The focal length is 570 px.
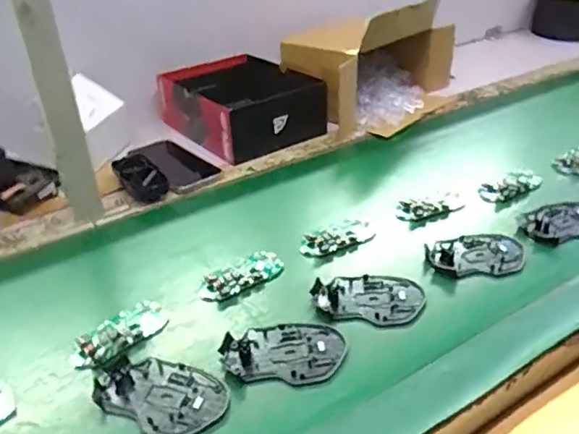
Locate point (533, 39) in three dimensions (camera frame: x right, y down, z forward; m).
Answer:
(0.595, -0.434, 1.380)

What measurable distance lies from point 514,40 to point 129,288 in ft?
3.697

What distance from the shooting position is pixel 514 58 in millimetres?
1257

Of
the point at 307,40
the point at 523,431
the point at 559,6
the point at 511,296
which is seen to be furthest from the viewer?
the point at 559,6

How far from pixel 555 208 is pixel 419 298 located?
0.260 metres

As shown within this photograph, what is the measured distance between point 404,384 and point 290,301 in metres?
0.152

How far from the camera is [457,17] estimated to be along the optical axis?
150.5 cm

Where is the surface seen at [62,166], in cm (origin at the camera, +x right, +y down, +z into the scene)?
(-27.6, -6.1, 68.7)

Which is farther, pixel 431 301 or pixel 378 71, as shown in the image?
pixel 378 71

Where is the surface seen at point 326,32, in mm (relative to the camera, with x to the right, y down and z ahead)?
(66, -332, 1015)

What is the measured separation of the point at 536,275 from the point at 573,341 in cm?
9.5

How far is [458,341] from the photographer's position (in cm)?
54.2

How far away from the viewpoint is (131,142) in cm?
90.9

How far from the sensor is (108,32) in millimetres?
1076

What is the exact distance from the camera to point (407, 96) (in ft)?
3.390

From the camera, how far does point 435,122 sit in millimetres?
965

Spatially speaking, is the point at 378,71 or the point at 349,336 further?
the point at 378,71

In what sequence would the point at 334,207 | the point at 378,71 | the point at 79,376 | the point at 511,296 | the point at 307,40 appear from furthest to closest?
1. the point at 378,71
2. the point at 307,40
3. the point at 334,207
4. the point at 511,296
5. the point at 79,376

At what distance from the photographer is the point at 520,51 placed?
1.290m

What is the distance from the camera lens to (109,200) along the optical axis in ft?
2.455

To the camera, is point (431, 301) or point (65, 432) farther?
point (431, 301)

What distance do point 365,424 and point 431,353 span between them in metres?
0.104

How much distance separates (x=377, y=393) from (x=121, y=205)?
17.13 inches
